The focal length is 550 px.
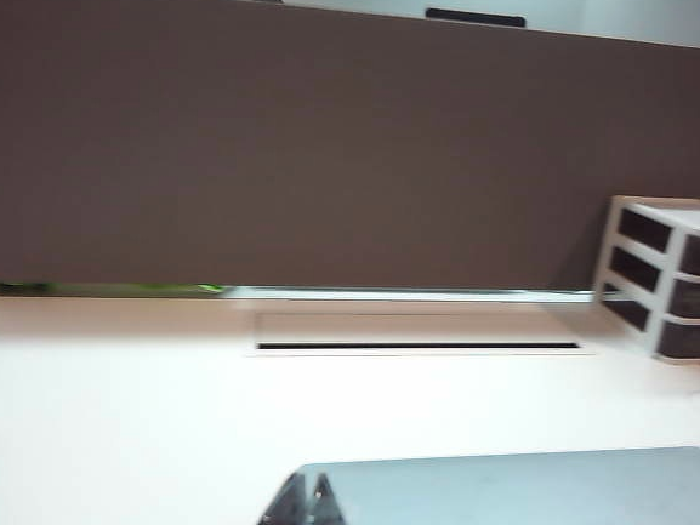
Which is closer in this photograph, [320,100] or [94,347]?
[94,347]

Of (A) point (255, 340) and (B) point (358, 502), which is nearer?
(B) point (358, 502)

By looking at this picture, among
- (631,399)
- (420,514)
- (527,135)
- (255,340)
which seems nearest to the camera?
(420,514)

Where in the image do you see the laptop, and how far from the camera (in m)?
(535, 504), 0.358 m

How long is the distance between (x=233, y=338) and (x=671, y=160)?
58.1cm

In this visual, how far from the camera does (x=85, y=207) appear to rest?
634 mm

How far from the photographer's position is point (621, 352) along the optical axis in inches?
24.88

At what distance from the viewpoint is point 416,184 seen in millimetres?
668

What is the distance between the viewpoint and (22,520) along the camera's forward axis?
1.135ft

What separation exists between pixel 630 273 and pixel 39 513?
2.109 ft

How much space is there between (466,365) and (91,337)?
392 mm

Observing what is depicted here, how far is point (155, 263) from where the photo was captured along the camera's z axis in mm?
669

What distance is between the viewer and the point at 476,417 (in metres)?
0.48

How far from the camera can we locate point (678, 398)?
21.24 inches

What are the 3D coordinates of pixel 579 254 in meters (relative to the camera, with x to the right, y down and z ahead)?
(0.305, -0.011, 0.727)

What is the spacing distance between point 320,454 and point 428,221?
352 mm

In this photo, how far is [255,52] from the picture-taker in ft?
1.94

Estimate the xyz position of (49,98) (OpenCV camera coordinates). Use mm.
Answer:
(-312, -170, 587)
